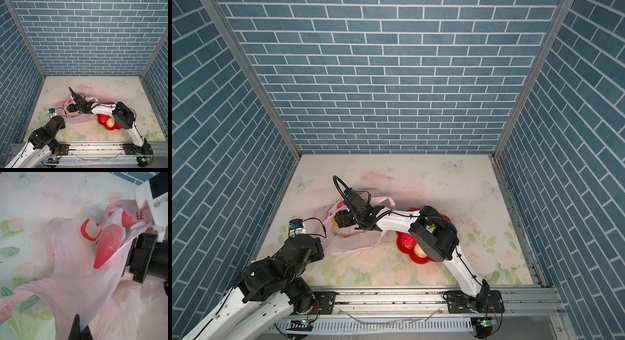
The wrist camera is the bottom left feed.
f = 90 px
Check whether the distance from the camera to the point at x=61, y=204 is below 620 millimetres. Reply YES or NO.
YES

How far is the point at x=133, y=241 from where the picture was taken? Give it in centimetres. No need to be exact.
Depth: 13 centimetres.

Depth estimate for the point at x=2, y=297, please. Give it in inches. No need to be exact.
Around 7 inches.

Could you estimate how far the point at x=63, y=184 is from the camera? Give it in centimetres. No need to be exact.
Around 37 centimetres.

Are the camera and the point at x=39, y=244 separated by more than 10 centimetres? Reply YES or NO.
YES

